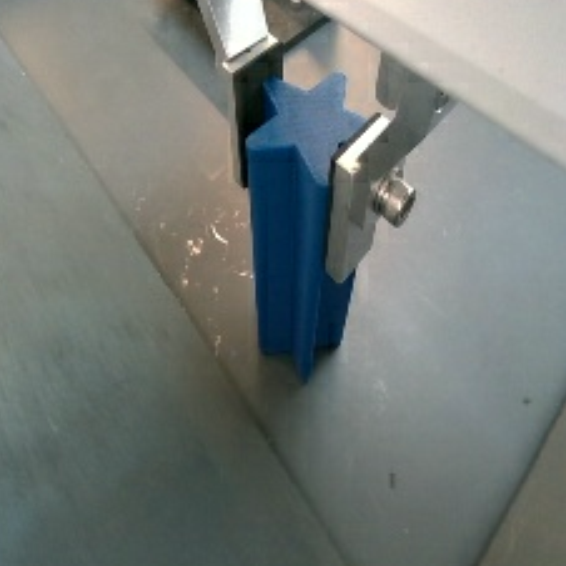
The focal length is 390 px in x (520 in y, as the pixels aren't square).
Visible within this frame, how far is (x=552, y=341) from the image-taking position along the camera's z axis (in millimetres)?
208

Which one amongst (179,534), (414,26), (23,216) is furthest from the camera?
(23,216)

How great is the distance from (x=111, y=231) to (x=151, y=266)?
0.082 ft

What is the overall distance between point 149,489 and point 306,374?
0.088m

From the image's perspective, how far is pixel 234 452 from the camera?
0.158 m

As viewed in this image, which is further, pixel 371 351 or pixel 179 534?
pixel 371 351

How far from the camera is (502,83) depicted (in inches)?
2.52

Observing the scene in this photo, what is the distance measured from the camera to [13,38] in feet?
1.005

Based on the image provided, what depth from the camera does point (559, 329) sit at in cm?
21.1

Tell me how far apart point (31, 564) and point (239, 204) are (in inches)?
6.94

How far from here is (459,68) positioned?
0.222 feet

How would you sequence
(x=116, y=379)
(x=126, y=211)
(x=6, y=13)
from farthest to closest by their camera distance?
1. (x=6, y=13)
2. (x=126, y=211)
3. (x=116, y=379)

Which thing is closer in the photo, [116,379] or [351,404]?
[116,379]

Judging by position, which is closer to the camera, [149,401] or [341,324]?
[149,401]

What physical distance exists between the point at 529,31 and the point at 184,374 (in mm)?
148

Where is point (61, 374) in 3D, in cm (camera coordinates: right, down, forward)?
(-7.6, 2.3, 13.2)

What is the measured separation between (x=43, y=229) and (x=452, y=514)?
8.13 inches

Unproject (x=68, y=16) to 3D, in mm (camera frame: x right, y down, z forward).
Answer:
(-177, -166, 319)

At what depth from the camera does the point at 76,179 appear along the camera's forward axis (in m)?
0.218

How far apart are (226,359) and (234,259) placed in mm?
47

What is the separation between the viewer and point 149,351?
0.539ft

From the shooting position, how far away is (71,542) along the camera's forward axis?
101 millimetres

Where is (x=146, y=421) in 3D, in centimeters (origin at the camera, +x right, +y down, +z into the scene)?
(-4.9, 3.8, 14.1)
